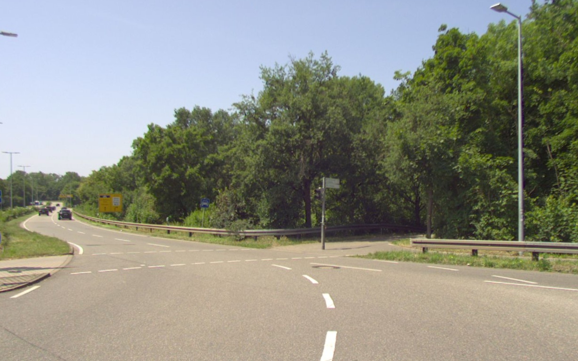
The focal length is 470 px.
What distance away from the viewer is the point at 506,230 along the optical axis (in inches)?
730

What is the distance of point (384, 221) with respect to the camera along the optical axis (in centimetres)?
3413

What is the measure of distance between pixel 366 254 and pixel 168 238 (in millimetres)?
18185

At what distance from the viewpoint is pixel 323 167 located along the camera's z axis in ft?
91.8

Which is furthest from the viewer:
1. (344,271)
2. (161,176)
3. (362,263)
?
(161,176)

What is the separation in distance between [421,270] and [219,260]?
725 cm

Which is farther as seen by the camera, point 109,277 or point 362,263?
point 362,263

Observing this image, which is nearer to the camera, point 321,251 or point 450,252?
point 450,252

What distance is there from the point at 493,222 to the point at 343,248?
294 inches

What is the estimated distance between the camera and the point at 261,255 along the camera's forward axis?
20651 mm

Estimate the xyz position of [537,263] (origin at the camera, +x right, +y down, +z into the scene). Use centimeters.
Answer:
(741, 239, 1364)

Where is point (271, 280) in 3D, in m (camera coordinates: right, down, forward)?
(-0.41, 2.31, 11.07)

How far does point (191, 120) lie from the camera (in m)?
70.9

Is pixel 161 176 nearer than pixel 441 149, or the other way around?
pixel 441 149

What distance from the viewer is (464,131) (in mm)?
24140

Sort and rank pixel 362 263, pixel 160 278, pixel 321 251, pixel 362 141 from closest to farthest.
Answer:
1. pixel 160 278
2. pixel 362 263
3. pixel 321 251
4. pixel 362 141

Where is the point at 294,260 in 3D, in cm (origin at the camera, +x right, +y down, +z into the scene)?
(22, 293, 1744)

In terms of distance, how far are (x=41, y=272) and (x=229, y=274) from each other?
5.19 meters

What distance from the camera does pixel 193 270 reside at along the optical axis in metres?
13.5

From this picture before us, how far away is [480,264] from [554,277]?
2.87 meters

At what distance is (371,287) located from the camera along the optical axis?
32.2 feet

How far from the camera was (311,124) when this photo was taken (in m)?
28.2

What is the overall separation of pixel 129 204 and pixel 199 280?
5298 cm
